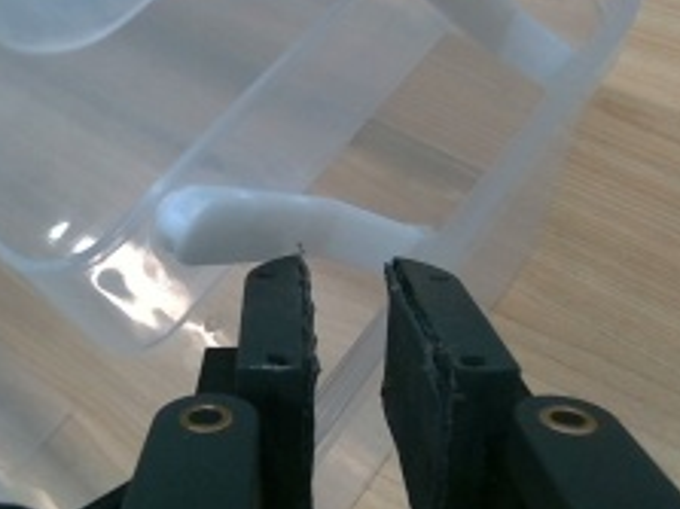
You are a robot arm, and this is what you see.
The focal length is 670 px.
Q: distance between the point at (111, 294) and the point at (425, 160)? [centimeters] Approximately 12.9 cm.
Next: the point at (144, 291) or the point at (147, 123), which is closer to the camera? The point at (144, 291).
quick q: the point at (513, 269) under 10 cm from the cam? No.
